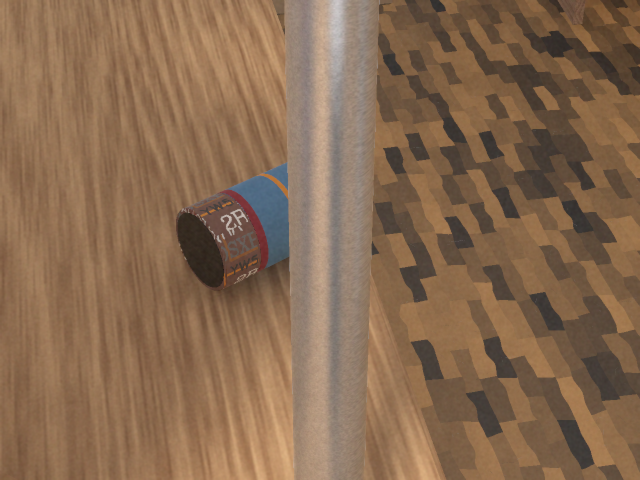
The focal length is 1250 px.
**Tell me whether the point at <375, 467> is closer to the camera than the point at <575, 456>. Return a boolean.**
true

**From the camera's point of view, is the point at <323, 288> more than 0.36 m away? Return a boolean.**
false

**Is the point at <337, 181> more remote from the camera than the point at <113, 400>? Return a boolean.**
false

**Where along the depth axis is the point at <288, 452>, counting from the camera (meters)? Reply in plain English.**
I'd estimate 0.316 m.

**camera to the point at <426, 22> distance pls
(in meters) Reply in plain English.**
I'd estimate 1.784 m.

